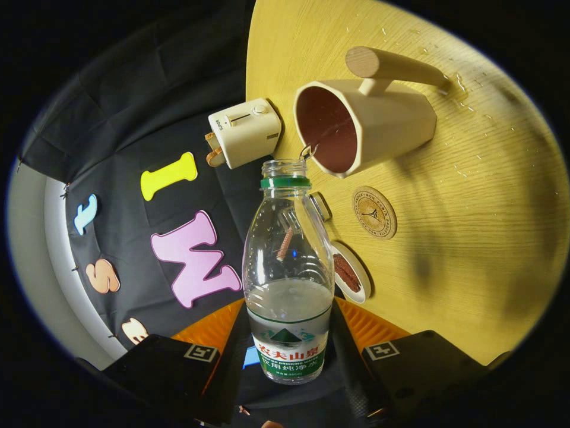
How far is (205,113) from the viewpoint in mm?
822

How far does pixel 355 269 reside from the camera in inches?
14.65

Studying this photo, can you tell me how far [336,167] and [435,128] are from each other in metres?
0.11

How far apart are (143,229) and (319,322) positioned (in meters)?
0.85

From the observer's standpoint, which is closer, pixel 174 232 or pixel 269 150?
pixel 269 150

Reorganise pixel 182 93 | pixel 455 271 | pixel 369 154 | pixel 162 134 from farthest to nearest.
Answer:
pixel 162 134
pixel 182 93
pixel 455 271
pixel 369 154

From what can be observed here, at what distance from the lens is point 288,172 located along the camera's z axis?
0.368 ft

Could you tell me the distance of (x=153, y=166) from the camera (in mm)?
740

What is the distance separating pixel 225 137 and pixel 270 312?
1.344ft

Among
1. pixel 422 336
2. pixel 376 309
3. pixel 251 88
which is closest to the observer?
pixel 422 336

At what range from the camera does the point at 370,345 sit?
68 mm

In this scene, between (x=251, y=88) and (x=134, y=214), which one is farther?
(x=134, y=214)

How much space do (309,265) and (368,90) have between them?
121mm

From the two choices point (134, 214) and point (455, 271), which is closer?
point (455, 271)

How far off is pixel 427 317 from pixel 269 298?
1.002 ft

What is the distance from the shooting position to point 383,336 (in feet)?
0.24

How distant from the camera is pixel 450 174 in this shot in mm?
128

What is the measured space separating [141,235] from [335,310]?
859 millimetres

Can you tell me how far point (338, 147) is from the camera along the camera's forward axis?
6.14 inches

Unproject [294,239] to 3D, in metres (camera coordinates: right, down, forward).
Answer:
(0.005, 0.016, 0.106)

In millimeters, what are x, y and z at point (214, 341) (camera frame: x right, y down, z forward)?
(-39, 77, 77)

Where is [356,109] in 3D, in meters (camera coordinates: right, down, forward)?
(0.037, -0.065, 0.085)

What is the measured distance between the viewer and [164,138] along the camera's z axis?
779mm
